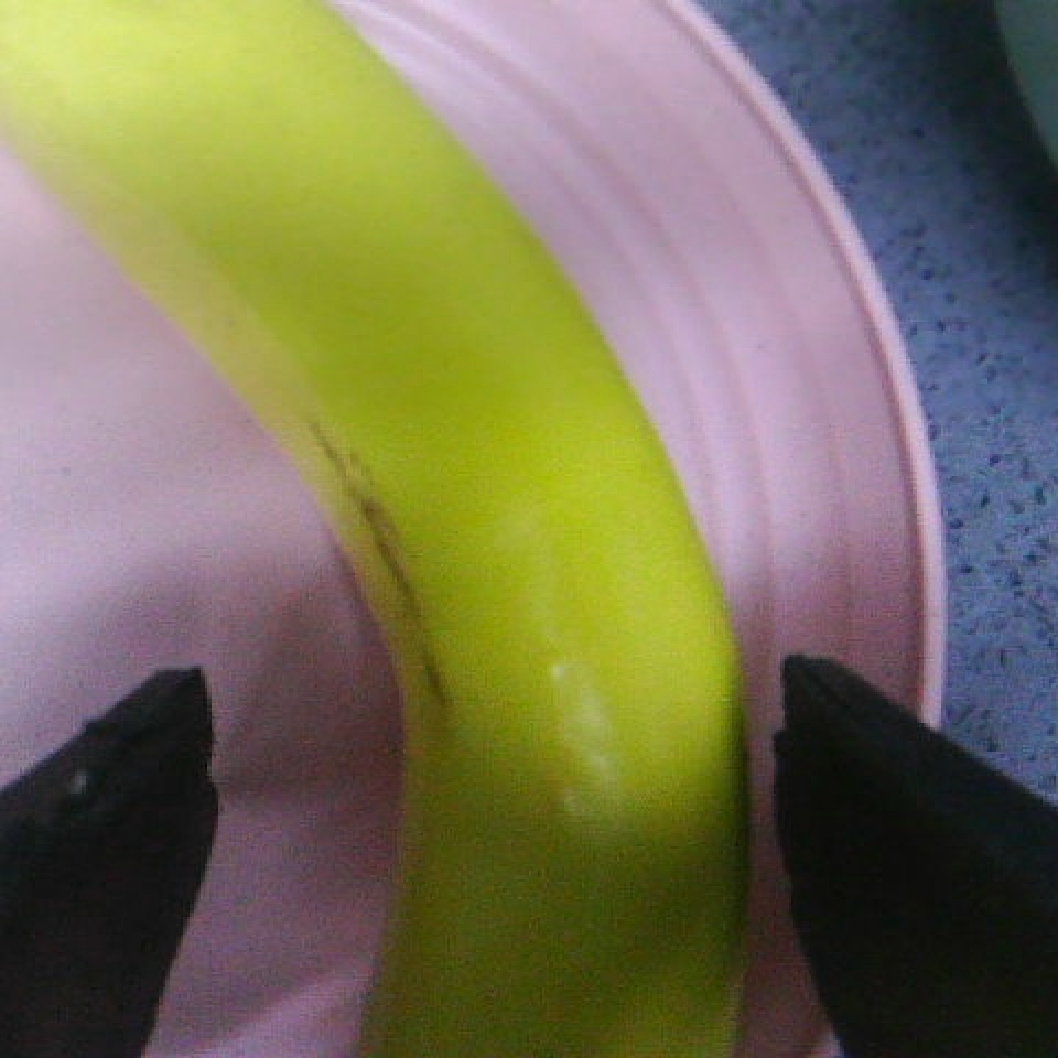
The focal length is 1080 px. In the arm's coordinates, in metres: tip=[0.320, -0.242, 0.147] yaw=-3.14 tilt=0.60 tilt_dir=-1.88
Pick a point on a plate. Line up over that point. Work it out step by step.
Plate: at (40, 516)
Going straight down, the gripper lands at: (491, 793)
Offset right in the image ≈ -0.052 m
Offset up in the image ≈ 0.030 m
Image right, in the arm's axes = (cos(yaw), sin(yaw)) = (cos(-3.14), sin(-3.14)) = (-1.000, -0.002)
Image up, in the arm's axes = (-sin(yaw), cos(yaw)) = (0.002, -1.000)
Move = offset right × image right + offset up × image up = -0.052 × (-1.000, -0.002) + 0.030 × (0.002, -1.000) = (0.052, -0.030) m
Target = tip + move = (0.320, -0.242) + (0.052, -0.030) = (0.372, -0.272) m
Length of the move = √(0.052² + (-0.030)²) = 0.060 m
Lined up before the move (within 0.02 m)? 0.060 ≥ 0.02, so no
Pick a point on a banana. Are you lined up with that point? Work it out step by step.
Banana: at (265, 177)
Going straight down, the gripper lands at: (491, 793)
Offset right in the image ≈ -0.029 m
Offset up in the image ≈ 0.055 m
Image right, in the arm's axes = (cos(yaw), sin(yaw)) = (cos(-3.14), sin(-3.14)) = (-1.000, -0.002)
Image up, in the arm's axes = (-sin(yaw), cos(yaw)) = (0.002, -1.000)
Move = offset right × image right + offset up × image up = -0.029 × (-1.000, -0.002) + 0.055 × (0.002, -1.000) = (0.029, -0.055) m
Target = tip + move = (0.320, -0.242) + (0.029, -0.055) = (0.349, -0.297) m
Length of the move = √(0.029² + (-0.055)²) = 0.062 m
Lined up (within 0.02 m)? 0.062 ≥ 0.02, so no
